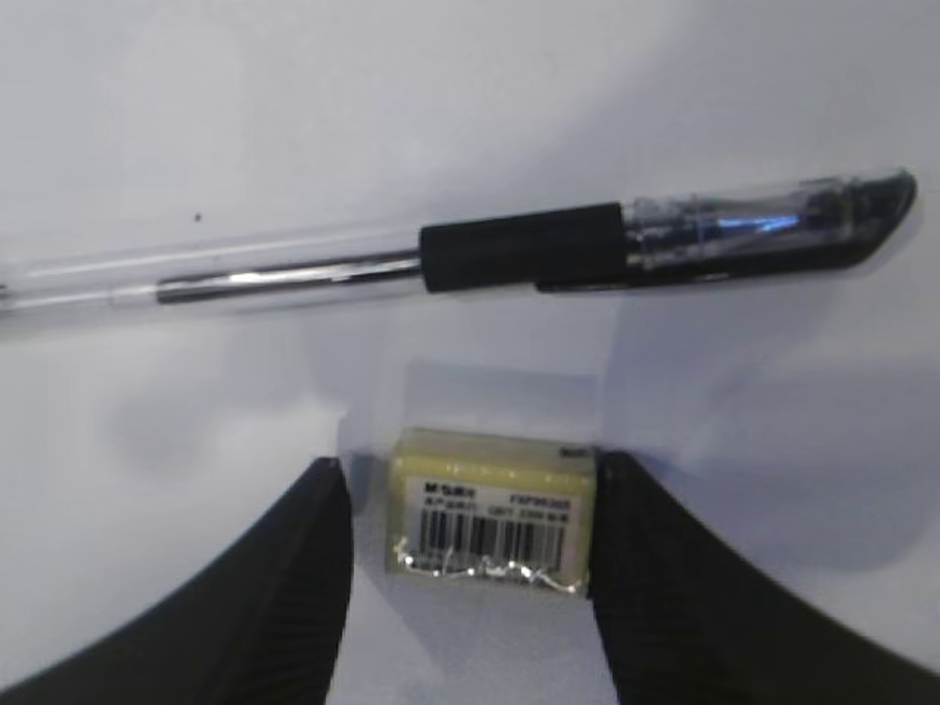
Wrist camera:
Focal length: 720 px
Q: How long is the yellow eraser, as best you can tell? Tell me briefly.
A: The true length of the yellow eraser, not its pixel size, is 3.1 centimetres.
Q: In the real world, how wide is the yellow eraser? Tell me briefly.
A: To grasp the yellow eraser, the gripper must open about 2.1 centimetres.
Q: How much distance separates the camera from the pen? Tell me briefly.
A: Relative to the camera, the pen sits at a depth of 10.1 centimetres.
